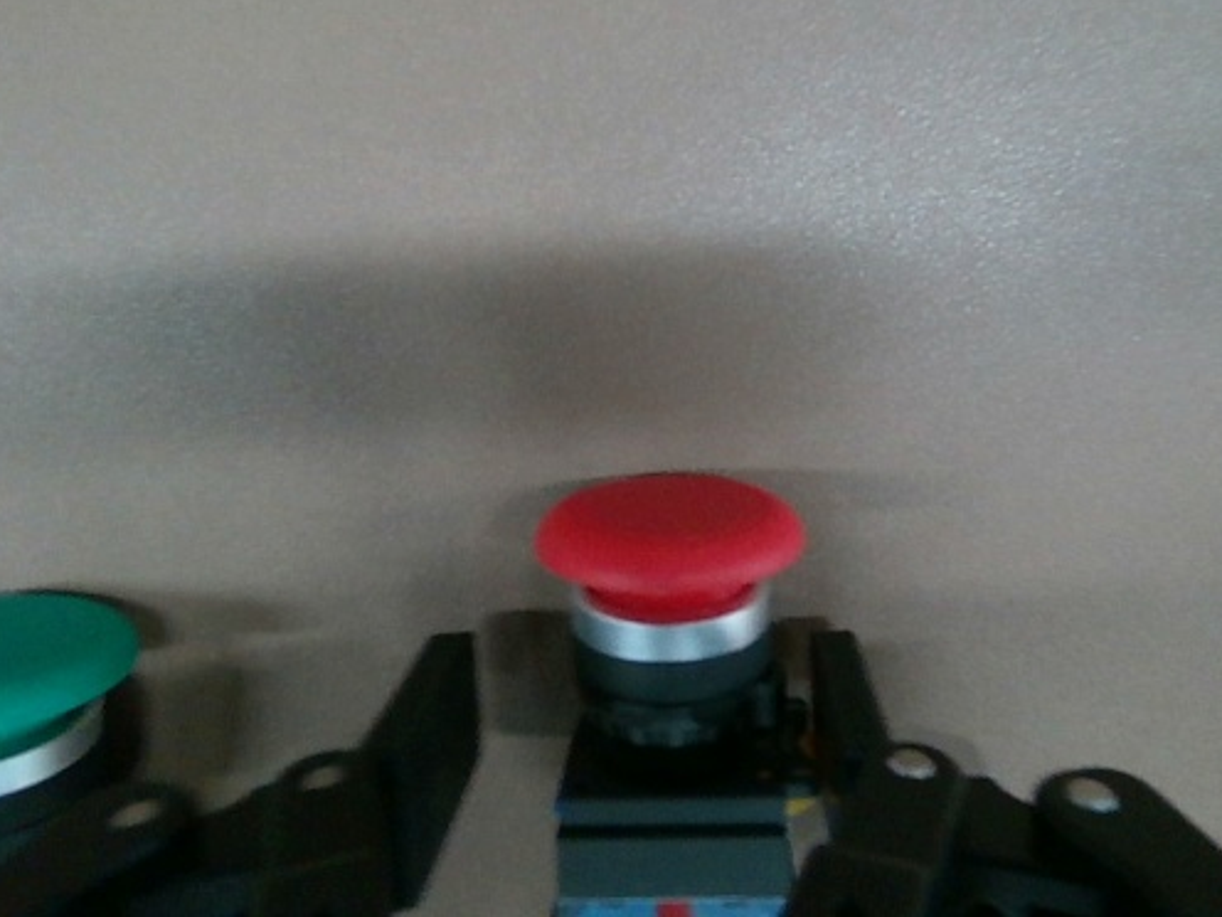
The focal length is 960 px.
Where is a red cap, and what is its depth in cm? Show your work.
Pixel: (666, 548)
Endpoints: (535, 548), (801, 548)
Size in the image = 801 - 535 = 266 px
Physical size ≈ 4.0 cm
Depth = focal length · physical size / size in the image = 960 · 4.0 / 266 = 14.4 cm
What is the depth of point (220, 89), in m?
0.157
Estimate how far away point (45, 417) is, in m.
0.161
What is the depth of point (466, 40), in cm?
15.6
